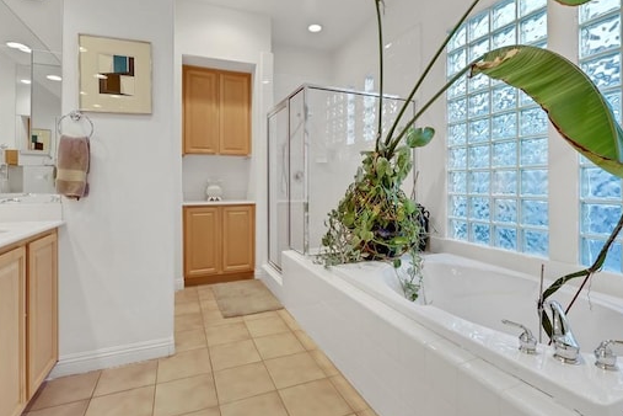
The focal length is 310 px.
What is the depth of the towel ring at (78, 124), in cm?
175.1
